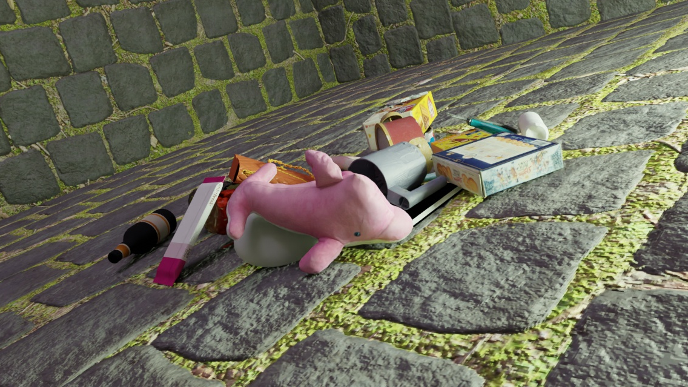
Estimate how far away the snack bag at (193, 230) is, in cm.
91.6
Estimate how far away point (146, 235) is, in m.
1.069
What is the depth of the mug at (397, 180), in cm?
86.5
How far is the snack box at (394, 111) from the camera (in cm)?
119.8
